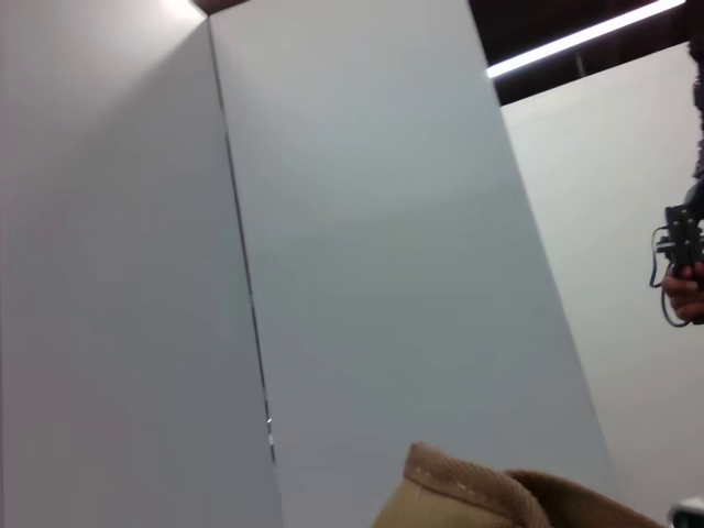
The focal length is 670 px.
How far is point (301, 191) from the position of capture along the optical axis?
3.207 feet

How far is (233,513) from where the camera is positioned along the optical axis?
31.31 inches

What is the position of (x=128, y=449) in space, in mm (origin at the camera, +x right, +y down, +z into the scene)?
(-215, 182, 673)

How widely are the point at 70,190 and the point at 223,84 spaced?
1.415 ft

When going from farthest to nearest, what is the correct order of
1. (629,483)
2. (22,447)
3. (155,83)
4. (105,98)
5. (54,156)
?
(629,483), (155,83), (105,98), (54,156), (22,447)

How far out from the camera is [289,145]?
1.002 m

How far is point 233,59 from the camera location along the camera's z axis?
3.520ft

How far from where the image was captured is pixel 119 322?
715 mm

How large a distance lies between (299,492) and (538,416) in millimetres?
320

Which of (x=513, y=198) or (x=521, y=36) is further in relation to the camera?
(x=521, y=36)

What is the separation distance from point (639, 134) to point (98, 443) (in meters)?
2.842

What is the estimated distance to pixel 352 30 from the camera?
99.6 centimetres

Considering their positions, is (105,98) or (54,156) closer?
(54,156)

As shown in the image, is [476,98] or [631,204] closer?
[476,98]

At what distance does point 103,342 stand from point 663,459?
2.326 metres

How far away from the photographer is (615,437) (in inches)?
100.00

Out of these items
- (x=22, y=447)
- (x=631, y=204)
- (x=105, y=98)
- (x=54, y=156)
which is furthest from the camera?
(x=631, y=204)

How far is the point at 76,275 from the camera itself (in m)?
0.680

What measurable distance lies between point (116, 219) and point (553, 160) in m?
2.654

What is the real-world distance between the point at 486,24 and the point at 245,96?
2.940 meters

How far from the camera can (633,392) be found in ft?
8.408

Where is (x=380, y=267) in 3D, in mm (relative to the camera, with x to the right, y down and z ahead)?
(48, 1, 906)

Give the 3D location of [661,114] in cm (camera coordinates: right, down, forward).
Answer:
(136.5, -65.7, 291.7)
